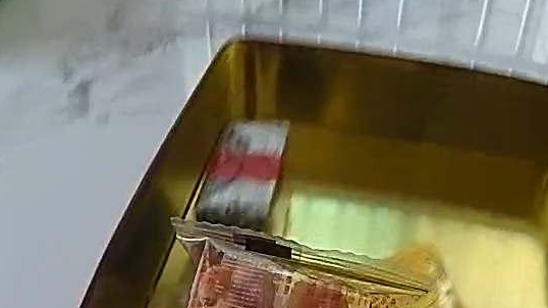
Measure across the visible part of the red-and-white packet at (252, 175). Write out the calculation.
Actual span ~ 2.7 cm
Edge pixels: (209, 165), (278, 181)
Span in pixels = sqrt((278 - 209)**2 + (181 - 165)**2) = 71 px
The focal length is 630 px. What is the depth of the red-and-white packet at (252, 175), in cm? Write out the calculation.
Distance from the camera = focal length * actual span / span in pixels = 630 * 2.7 / 71 = 24.0 cm
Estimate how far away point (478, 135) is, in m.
0.279
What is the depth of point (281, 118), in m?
0.298
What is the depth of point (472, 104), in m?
0.269
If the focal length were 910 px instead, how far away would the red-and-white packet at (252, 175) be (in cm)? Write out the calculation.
Distance from the camera = focal length * actual span / span in pixels = 910 * 2.7 / 71 = 34.6 cm
